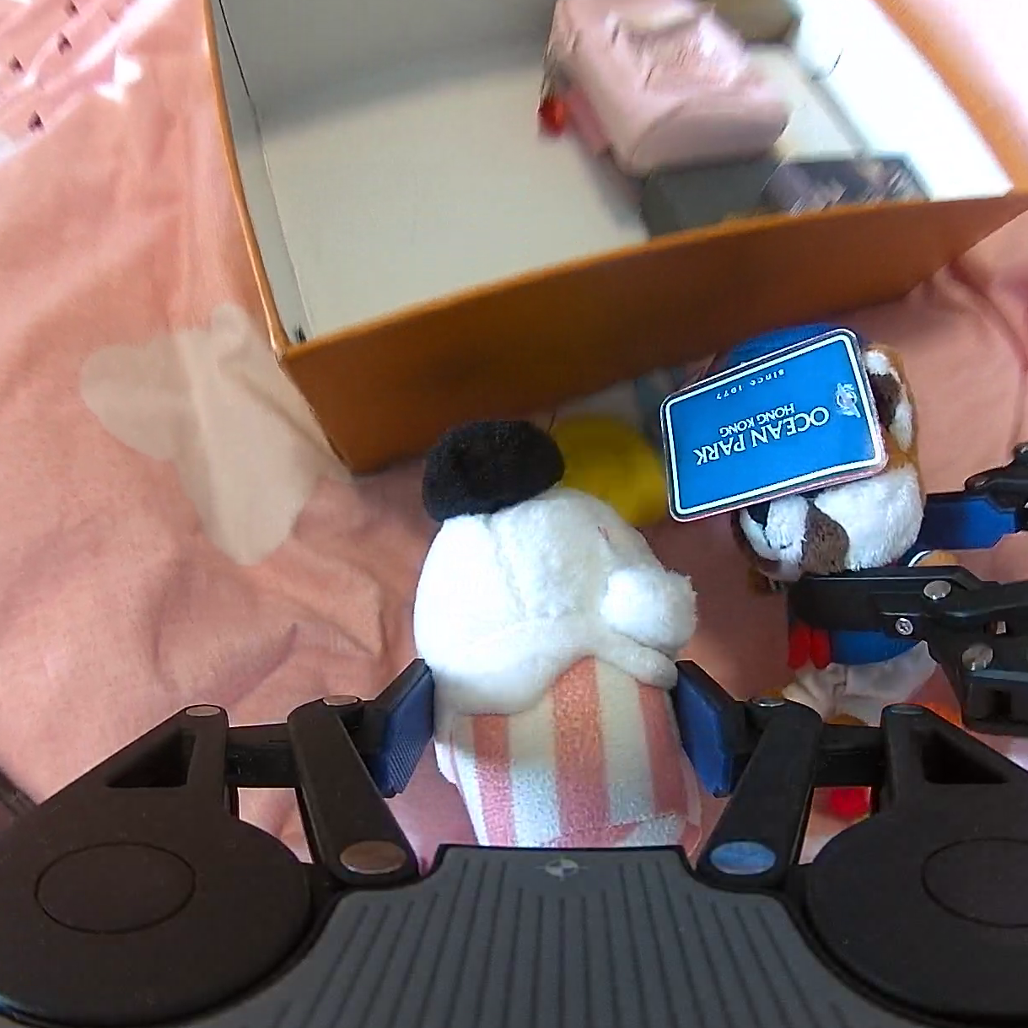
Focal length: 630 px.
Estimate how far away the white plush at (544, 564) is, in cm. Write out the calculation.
Physical size ~ 3.9 cm
Endpoints: (531, 498), (565, 670)
Size in pixels = sqrt((565 - 531)**2 + (670 - 498)**2) = 175 px
Depth = focal length * physical size / size in pixels = 630 * 3.9 / 175 = 14.0 cm
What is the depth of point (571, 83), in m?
0.234
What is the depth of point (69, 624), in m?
0.133
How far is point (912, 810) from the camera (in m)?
0.063
